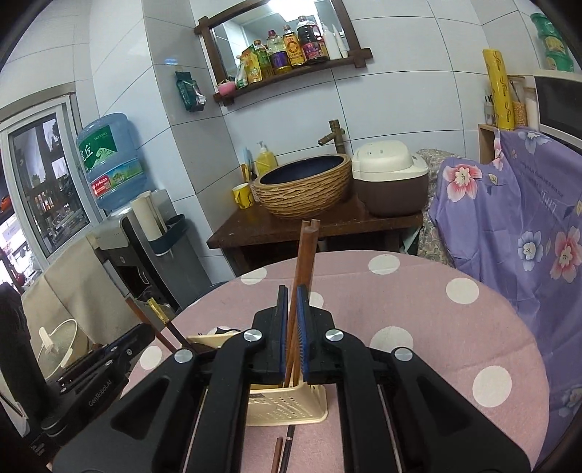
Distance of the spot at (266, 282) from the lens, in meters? About 0.53 meters from the camera.
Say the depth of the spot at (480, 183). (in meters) The camera is 0.47 meters from the spot at (480, 183).
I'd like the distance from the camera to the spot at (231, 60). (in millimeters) The depth is 870 millimeters.
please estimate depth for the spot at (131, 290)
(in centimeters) Roughly 89 centimeters.
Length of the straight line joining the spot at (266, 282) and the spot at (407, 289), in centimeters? I get 32 centimeters.
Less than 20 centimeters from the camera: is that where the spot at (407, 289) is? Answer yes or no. no
